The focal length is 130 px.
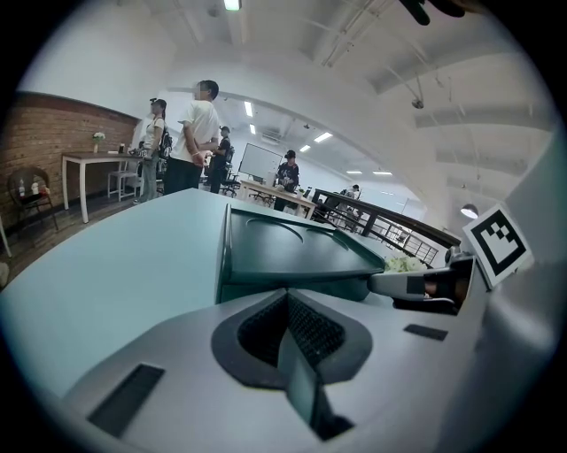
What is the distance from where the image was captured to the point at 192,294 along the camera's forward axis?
122 mm

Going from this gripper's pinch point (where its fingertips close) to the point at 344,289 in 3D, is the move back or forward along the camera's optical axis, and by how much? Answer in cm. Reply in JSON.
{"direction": "forward", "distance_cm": 4.5}

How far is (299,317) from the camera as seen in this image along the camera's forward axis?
0.087m

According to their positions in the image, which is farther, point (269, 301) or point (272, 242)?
point (272, 242)

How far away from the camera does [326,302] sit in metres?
0.082

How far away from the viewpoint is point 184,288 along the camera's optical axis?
0.403 ft

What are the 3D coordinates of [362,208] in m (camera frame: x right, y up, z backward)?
(0.840, 0.182, -1.313)

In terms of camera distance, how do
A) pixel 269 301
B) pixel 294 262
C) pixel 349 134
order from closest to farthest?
pixel 269 301 < pixel 294 262 < pixel 349 134

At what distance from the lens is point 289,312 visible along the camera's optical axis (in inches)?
3.84

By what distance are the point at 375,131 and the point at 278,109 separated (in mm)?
1979

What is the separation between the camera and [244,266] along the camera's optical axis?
3.69 inches

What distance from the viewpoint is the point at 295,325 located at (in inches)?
3.51

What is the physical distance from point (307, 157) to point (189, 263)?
6.297 meters

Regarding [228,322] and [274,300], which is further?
[274,300]

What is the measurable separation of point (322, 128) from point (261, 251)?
2.780 metres

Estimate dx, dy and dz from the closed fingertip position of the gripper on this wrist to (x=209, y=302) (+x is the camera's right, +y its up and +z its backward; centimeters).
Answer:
(-8.9, -3.0, -1.2)

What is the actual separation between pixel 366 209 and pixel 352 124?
197.5 cm

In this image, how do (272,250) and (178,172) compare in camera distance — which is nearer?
(272,250)

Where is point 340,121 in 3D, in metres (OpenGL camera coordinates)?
(1.027, 1.908, -1.986)

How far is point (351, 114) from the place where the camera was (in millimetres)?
1950

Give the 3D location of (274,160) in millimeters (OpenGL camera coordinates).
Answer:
(-320, 1995, -3868)

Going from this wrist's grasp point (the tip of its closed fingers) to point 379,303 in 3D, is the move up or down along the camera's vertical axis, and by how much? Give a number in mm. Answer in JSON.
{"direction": "down", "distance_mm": 97}

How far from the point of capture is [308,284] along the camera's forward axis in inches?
4.68

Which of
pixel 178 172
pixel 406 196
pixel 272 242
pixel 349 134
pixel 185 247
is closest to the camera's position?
pixel 272 242

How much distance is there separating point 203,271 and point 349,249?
9.02 inches

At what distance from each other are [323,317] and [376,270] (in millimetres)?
150

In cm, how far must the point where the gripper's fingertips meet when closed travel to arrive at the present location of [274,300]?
2.5
